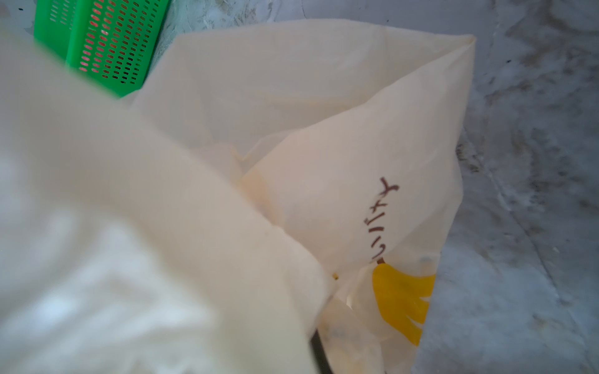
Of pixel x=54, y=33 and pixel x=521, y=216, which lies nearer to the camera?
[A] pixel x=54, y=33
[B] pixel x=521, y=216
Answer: [B]
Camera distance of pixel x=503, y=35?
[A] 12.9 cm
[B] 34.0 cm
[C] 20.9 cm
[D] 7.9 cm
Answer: [A]
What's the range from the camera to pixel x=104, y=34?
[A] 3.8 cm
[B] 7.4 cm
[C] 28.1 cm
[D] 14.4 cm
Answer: [C]
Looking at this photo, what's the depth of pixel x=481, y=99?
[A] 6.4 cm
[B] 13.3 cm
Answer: [B]
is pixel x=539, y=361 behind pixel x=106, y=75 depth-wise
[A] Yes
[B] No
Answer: [B]
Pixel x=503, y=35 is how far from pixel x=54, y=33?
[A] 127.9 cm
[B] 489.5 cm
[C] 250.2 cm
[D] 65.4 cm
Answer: [D]
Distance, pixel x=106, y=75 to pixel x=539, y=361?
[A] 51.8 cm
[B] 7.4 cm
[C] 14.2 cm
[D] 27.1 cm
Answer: [A]
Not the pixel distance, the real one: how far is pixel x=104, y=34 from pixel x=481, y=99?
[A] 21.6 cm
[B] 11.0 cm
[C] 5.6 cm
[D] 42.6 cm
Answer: [D]
